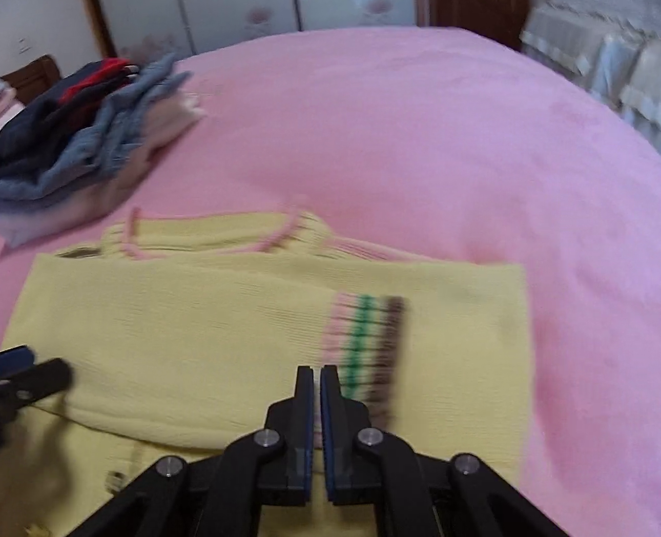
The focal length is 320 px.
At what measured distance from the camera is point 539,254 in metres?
0.16

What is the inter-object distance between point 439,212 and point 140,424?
208mm

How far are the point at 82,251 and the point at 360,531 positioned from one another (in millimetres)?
258

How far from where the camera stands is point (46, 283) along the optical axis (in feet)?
0.54

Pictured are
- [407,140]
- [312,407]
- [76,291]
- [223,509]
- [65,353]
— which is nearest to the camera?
[223,509]

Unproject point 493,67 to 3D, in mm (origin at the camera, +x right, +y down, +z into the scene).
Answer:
(330, -409, 473)

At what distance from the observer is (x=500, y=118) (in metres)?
0.29

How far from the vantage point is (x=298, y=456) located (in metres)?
0.07

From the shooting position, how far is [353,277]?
0.16 metres

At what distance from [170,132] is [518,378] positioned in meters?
0.43

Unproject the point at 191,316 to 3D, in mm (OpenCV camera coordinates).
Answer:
(-68, 23, 142)

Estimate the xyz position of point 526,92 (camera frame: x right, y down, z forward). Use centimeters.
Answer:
(31.2, -28.5, 36.9)

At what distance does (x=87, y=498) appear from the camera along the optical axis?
0.09 m

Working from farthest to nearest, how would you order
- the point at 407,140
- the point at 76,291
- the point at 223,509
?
the point at 407,140 → the point at 76,291 → the point at 223,509

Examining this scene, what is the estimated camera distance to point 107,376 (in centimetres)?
12.3

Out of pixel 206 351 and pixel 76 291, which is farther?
pixel 76 291

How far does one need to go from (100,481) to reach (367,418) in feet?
0.43

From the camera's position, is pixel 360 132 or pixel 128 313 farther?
pixel 360 132

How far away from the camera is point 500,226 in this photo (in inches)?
7.18

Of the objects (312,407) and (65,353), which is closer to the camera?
(312,407)

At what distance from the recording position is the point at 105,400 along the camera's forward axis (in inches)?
4.58

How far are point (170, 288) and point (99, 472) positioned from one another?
0.348 ft

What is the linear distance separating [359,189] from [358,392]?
14.4 centimetres
